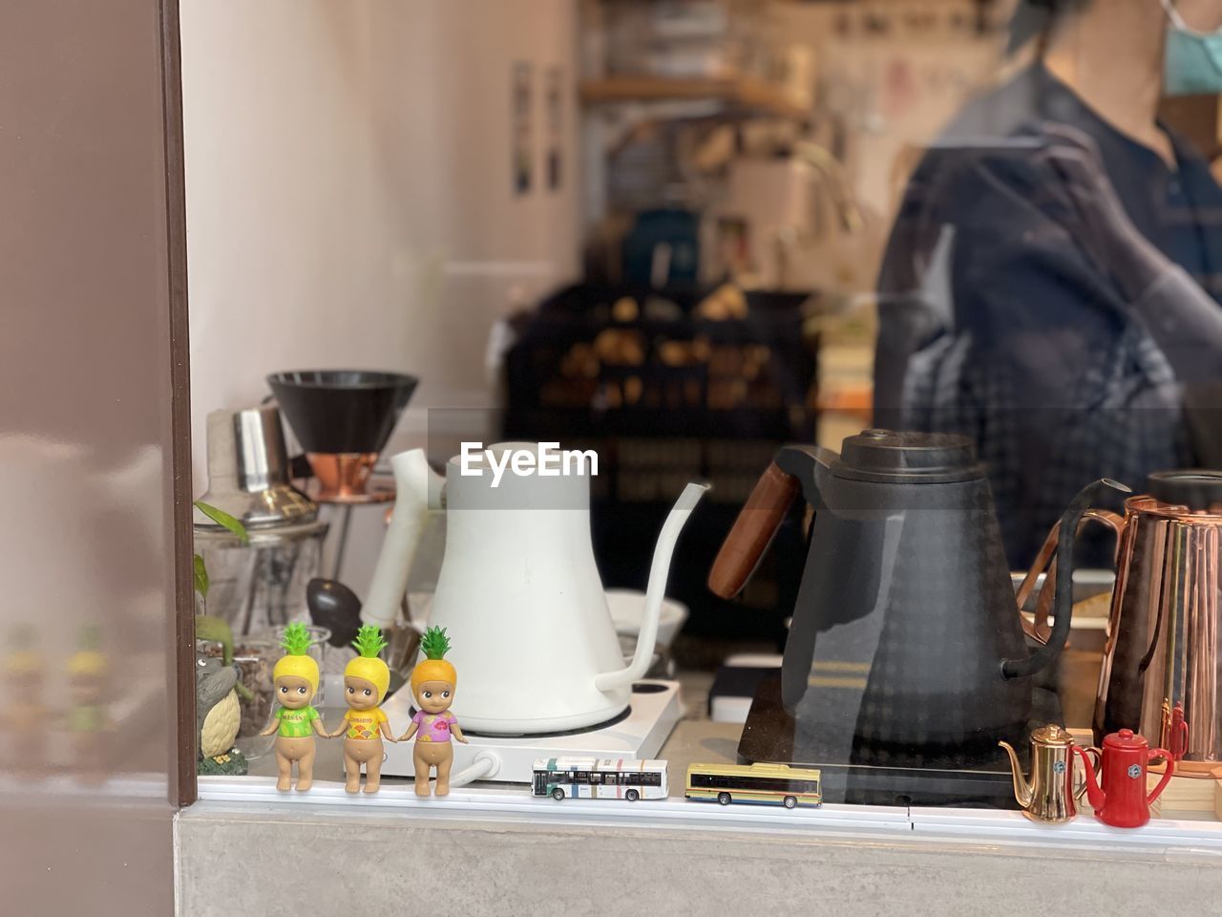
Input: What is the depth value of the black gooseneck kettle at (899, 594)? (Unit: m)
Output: 1.28 m.
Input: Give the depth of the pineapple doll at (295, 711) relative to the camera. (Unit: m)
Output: 1.28 m.
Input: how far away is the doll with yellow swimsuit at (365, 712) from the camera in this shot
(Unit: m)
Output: 1.28 m.
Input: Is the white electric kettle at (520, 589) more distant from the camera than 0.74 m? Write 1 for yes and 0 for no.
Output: 1
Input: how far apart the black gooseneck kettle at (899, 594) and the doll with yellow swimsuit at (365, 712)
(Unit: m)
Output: 0.32 m.
